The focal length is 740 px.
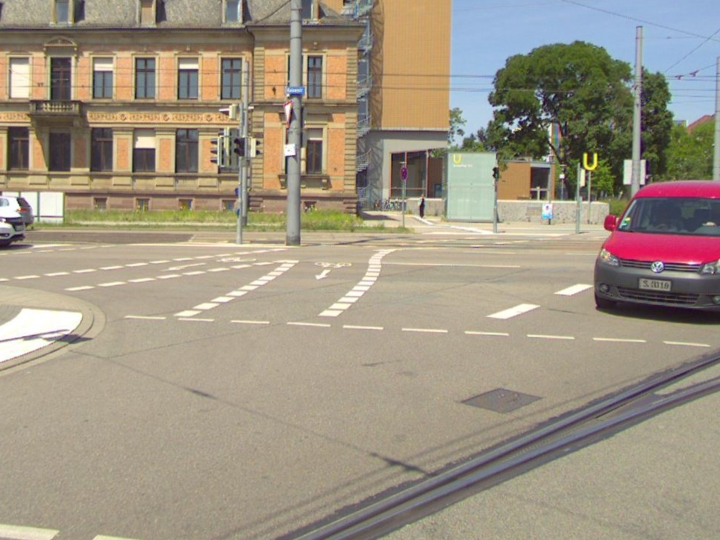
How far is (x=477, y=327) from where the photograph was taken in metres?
9.23

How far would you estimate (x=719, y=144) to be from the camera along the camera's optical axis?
53.1 metres

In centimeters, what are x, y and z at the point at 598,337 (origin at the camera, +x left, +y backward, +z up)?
(-251, -883, -68)

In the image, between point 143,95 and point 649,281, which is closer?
point 649,281

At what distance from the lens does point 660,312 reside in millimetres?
10902

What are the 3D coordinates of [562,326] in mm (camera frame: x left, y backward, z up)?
(-2339, -9605, -618)

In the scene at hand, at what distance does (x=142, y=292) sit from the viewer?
11.6 metres

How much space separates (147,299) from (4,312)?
229 centimetres

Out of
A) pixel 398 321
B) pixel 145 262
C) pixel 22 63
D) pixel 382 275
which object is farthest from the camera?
pixel 22 63

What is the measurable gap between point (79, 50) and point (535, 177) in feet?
183

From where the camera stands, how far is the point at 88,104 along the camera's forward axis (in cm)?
4160

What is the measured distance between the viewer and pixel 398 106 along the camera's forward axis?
7090 centimetres

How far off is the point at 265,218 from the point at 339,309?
1116 inches

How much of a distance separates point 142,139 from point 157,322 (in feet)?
119

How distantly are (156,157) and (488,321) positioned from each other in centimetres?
3611

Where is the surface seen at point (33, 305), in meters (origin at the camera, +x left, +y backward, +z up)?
(4.52, -9.77, -0.51)

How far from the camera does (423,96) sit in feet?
233

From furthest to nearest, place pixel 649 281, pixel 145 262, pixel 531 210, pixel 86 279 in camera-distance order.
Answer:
pixel 531 210
pixel 145 262
pixel 86 279
pixel 649 281

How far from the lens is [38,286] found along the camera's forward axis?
1210cm

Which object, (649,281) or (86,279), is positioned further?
(86,279)

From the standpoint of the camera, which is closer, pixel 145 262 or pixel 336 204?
pixel 145 262

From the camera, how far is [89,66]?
136ft

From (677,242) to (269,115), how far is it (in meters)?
33.9
